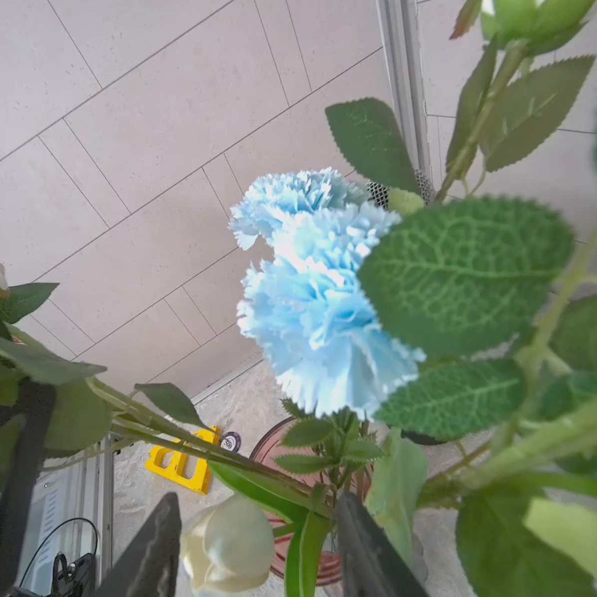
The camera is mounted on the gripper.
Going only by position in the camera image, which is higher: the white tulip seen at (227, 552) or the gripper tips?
In the camera image, the gripper tips appear higher than the white tulip seen at (227, 552).

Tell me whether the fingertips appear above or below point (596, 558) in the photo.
In the photo, the fingertips are above point (596, 558).

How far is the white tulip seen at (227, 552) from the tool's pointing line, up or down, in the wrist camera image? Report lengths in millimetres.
Just 57mm down.

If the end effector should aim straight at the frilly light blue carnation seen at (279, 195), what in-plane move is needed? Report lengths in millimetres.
I'd say 9mm right and 62mm up.

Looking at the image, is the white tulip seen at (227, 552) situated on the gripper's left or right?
Pretty sure it's left.

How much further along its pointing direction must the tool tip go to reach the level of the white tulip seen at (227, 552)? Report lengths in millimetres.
20mm ahead.

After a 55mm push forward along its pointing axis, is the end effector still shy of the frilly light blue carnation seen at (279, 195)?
Yes.

